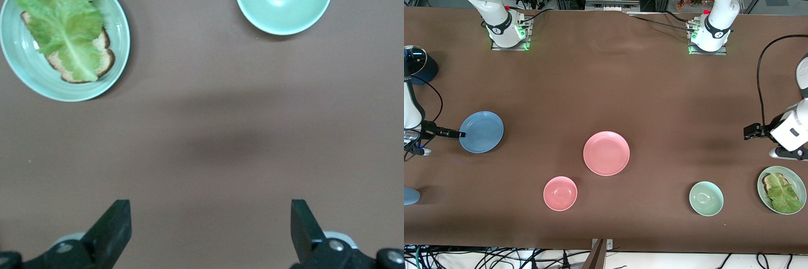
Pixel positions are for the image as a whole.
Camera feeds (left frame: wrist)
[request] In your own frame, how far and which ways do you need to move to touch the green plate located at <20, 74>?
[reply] Left: 316 mm, then up: 82 mm, then forward: 270 mm
